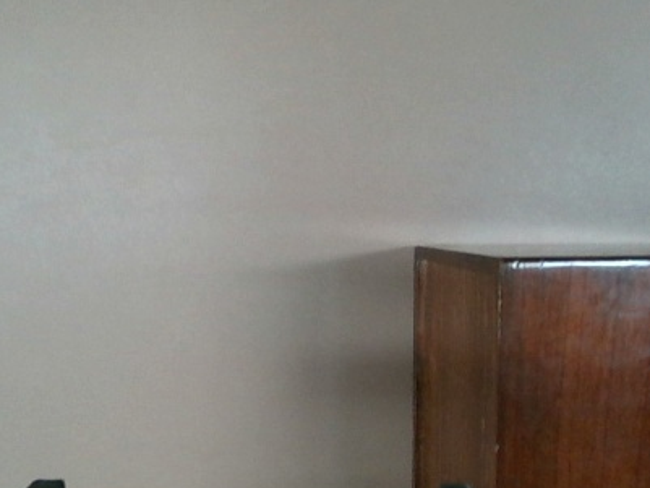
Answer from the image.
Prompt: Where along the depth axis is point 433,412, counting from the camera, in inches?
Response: Point 433,412 sits about 20.1 inches away.

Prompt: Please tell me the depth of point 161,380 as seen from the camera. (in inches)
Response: Approximately 22.1 inches.

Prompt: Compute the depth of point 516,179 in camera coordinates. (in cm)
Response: About 58.9 centimetres.

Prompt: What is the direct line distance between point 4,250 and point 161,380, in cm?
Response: I get 18.3 centimetres.

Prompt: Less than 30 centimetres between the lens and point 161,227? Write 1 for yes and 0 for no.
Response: 0

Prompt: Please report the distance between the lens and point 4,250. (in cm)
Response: That's 54.6 centimetres.

